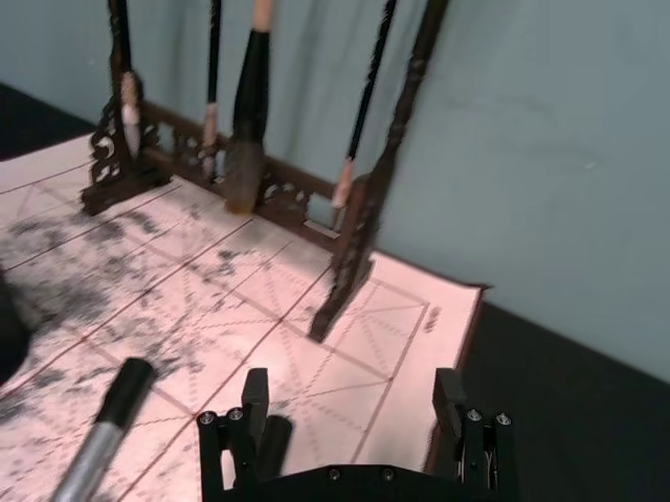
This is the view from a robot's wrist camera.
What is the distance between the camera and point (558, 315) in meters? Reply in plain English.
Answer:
The range from the camera to point (558, 315) is 0.396 m.
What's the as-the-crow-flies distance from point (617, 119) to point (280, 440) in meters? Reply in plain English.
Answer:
The actual distance between point (617, 119) and point (280, 440) is close to 0.333 m.
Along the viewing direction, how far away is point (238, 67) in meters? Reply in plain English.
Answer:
From the viewpoint of this photo, point (238, 67) is 0.415 m away.
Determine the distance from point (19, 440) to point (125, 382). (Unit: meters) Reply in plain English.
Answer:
In the real scene, point (19, 440) and point (125, 382) are separated by 0.057 m, point to point.
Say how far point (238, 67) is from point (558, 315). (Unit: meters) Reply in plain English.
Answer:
The segment joining point (238, 67) and point (558, 315) has a length of 0.400 m.
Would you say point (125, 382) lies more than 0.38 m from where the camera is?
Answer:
nope
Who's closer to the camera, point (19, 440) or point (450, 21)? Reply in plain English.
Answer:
Of point (19, 440) and point (450, 21), nearest the camera position is point (19, 440).
